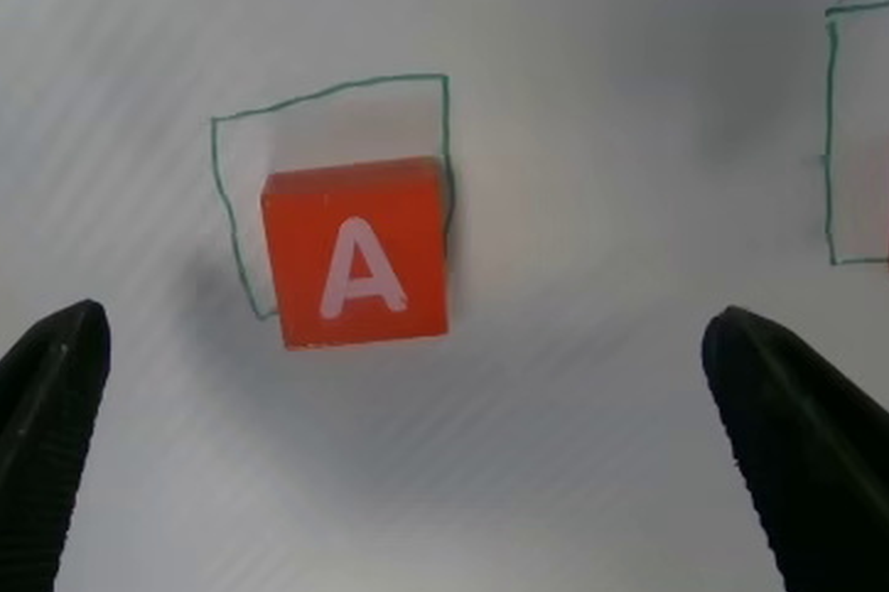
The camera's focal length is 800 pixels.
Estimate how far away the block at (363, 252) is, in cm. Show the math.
Actual span ≈ 2.9 cm
Edge pixels: (270, 261), (444, 245)
Span in pixels = sqrt((444 - 270)^2 + (261 - 245)^2) = 175 px
Distance from the camera = focal length * actual span / span in pixels = 800 * 2.9 / 175 = 13.3 cm
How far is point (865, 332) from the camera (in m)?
0.157
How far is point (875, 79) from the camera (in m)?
0.136
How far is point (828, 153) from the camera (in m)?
0.141
